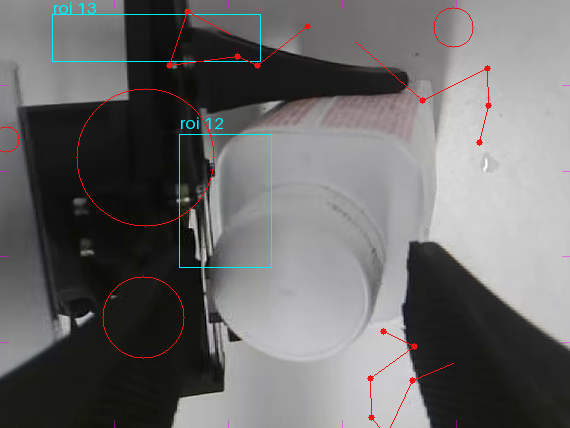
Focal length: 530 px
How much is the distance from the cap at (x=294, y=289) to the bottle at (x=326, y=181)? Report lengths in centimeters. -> 2.4 cm.
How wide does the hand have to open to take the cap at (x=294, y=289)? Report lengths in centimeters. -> 3.4 cm.
